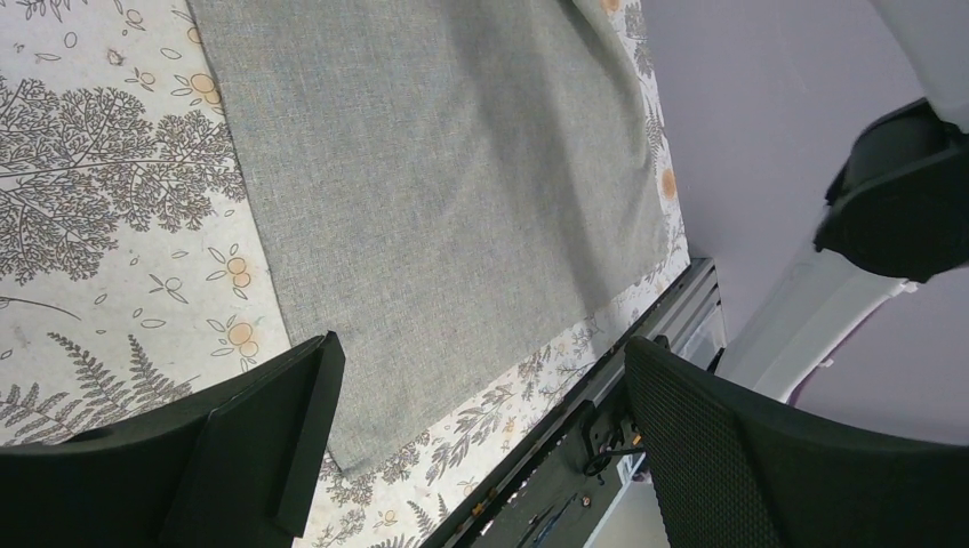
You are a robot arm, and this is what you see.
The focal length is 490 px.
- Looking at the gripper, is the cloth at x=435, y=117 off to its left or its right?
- Going by the photo, left.
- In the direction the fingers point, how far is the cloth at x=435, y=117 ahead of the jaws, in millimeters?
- Estimated 244 millimeters.
